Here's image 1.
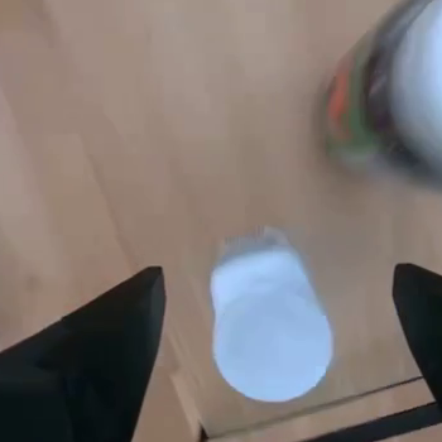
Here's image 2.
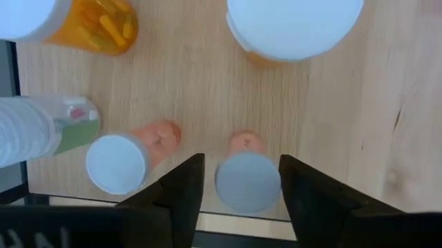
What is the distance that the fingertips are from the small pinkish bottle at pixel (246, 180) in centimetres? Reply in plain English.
Close to 2.9 cm.
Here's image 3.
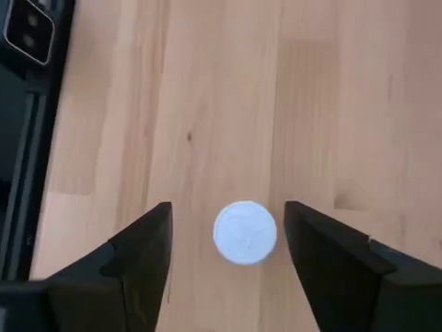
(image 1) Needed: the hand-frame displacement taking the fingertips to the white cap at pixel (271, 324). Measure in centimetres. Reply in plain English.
Approximately 0.2 cm to the left, 2.7 cm down and 2.4 cm forward.
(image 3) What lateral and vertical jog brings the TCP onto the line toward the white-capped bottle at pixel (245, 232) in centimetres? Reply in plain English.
0.8 cm to the right and 3.1 cm down, then it's aligned.
